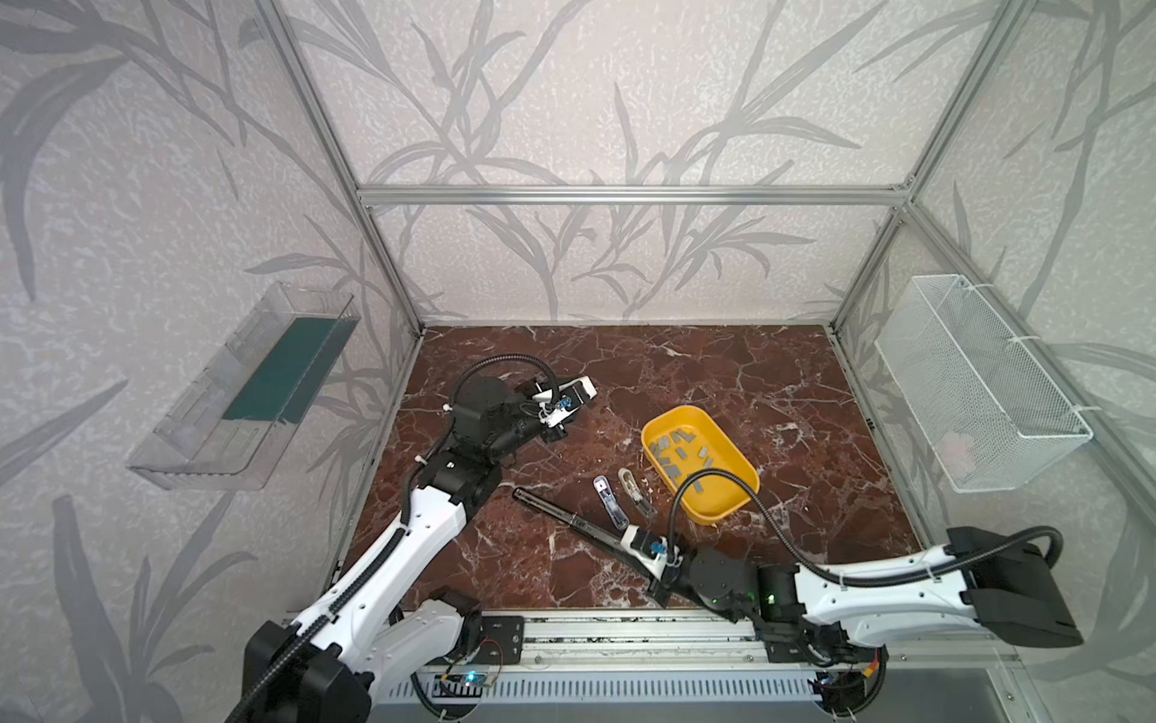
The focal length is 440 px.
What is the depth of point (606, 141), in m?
0.902
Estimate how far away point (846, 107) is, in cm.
85.4
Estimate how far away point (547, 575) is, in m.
0.826
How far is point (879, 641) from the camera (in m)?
0.619
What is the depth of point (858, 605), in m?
0.524
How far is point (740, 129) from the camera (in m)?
0.886
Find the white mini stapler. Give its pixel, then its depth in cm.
(634, 490), 90.7 cm
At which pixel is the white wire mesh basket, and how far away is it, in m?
(1011, 432), 0.609 m
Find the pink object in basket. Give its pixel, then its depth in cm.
(958, 450), 74.5 cm
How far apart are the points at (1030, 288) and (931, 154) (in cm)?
34.1
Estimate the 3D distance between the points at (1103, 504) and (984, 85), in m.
0.712
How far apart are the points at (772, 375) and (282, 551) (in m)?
1.095
